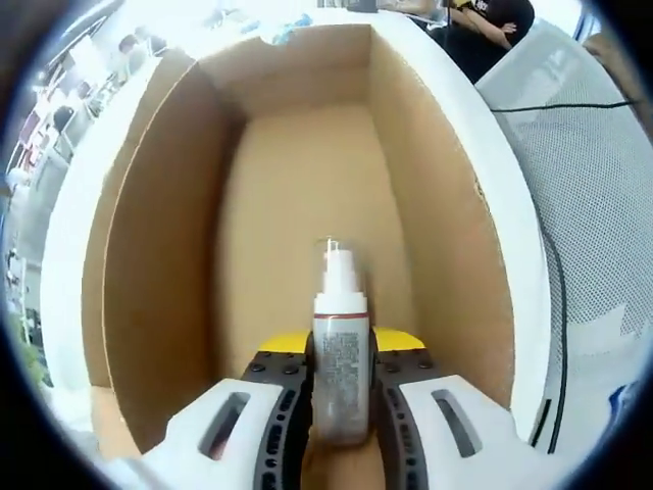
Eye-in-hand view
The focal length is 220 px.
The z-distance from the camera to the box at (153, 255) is 8.9 centimetres.
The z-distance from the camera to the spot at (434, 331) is 10.5 centimetres.
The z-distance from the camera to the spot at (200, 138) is 13.5 centimetres.
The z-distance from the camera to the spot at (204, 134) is 14.0 centimetres.
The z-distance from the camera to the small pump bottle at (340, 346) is 9.2 centimetres.
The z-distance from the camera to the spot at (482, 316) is 6.4 centimetres.
